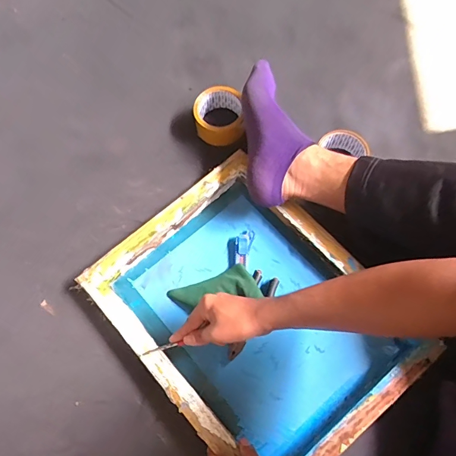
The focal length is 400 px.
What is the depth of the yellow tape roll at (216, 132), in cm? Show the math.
Edge pixels: (218, 85), (218, 146)
Real size: about 10.9 cm
Size in the image = 146 - 85 = 61 px
Depth = focal length * real size / size in the image = 400 * 10.9 / 61 = 71.5 cm
